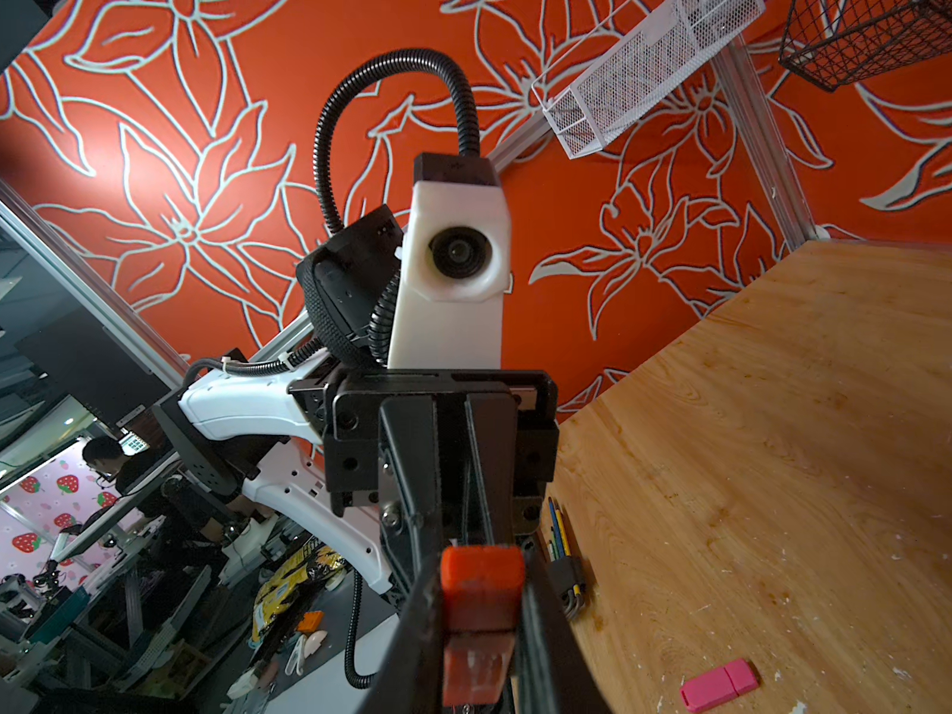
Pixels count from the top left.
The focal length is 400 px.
The camera sees the orange cover located at (476, 667) at a depth of 86 mm.
Aiming the tool tip at the orange cover located at (476, 667) without moving forward requires 2 mm left and 7 mm down.
